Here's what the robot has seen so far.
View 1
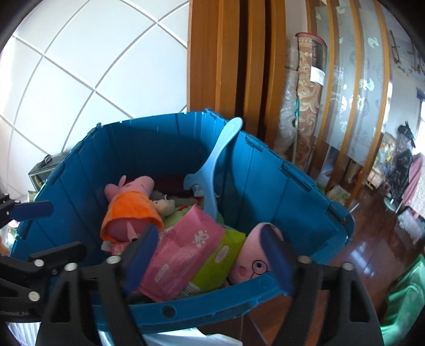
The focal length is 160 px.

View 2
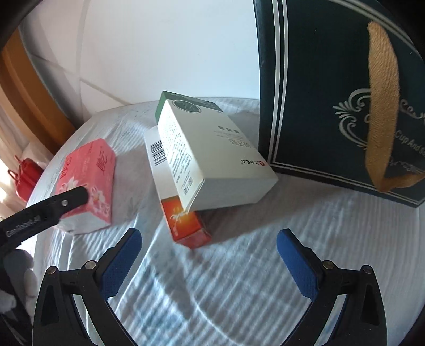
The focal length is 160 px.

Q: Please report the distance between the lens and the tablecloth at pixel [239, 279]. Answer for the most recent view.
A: Maybe 113 millimetres.
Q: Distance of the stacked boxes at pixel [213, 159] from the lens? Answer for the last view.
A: Close to 103 millimetres.
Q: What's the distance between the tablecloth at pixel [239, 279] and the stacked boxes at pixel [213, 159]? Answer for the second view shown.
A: The distance is about 96 millimetres.
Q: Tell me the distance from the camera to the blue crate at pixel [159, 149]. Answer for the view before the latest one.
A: I'd say 552 millimetres.
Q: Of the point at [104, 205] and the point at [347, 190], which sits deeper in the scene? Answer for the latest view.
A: The point at [104, 205] lies farther out.
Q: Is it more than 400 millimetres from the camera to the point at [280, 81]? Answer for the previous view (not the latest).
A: yes
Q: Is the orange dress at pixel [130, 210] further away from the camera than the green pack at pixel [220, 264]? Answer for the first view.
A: yes
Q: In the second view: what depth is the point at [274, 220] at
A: Maybe 133 millimetres.
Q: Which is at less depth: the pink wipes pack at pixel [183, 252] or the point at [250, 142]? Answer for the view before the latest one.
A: The pink wipes pack at pixel [183, 252] is closest.
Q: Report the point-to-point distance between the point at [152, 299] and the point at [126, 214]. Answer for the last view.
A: Straight line: 94 millimetres.
